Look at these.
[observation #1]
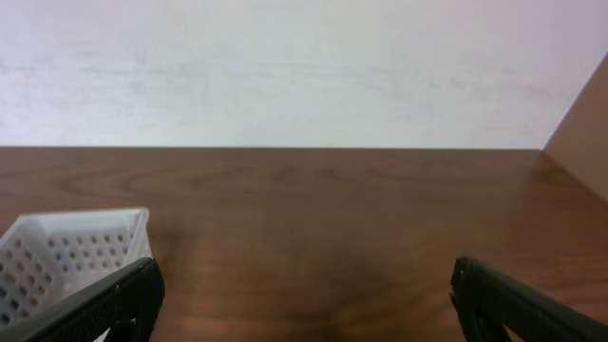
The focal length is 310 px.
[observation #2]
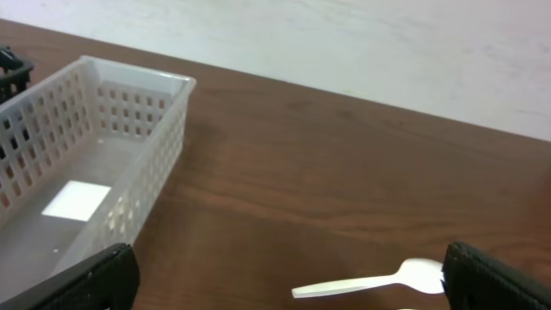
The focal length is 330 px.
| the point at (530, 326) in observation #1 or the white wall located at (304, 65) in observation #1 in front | the point at (530, 326) in observation #1 |
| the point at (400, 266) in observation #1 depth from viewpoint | 38.6 centimeters |
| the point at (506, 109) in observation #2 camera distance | 60.2 centimeters |
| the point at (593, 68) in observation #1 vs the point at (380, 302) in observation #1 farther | the point at (593, 68) in observation #1 |
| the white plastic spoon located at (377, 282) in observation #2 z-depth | 29.3 centimeters |
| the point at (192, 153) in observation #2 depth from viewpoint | 39.3 centimeters |
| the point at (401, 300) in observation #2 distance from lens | 28.4 centimeters |
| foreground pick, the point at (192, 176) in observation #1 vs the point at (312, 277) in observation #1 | the point at (312, 277) in observation #1 |
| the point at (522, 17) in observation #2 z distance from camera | 51.1 centimeters |
